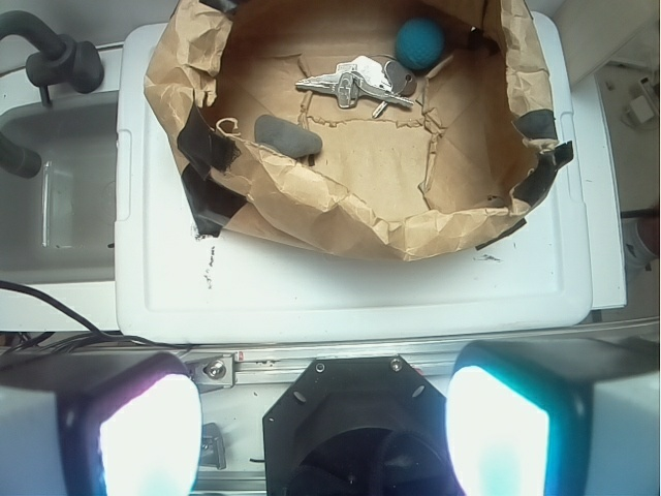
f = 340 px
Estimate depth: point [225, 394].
28.3 centimeters
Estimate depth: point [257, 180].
17.8 centimeters
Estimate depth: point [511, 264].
28.0 centimeters
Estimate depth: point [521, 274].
27.9 centimeters
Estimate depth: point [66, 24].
28.5 centimeters
